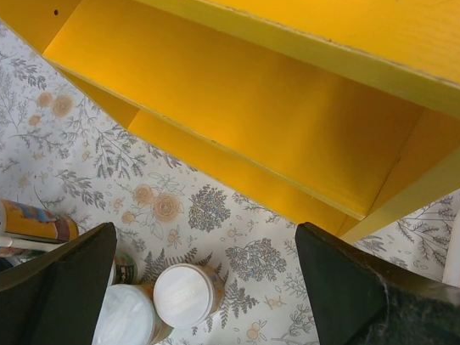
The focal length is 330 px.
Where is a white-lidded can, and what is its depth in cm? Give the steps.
Location: (188, 291)
Edges: (182, 328), (193, 265)
Apparent span = sqrt((193 - 182)**2 + (328 - 265)**2) = 64 px
Physical span ~ 6.4 cm
Depth = focal length * physical span / apparent span = 330 * 6.4 / 64 = 33.0 cm
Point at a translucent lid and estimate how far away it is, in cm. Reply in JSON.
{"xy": [124, 329], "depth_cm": 34.1}
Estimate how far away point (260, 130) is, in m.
0.248
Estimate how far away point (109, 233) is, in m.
0.141
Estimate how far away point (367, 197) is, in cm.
21.8
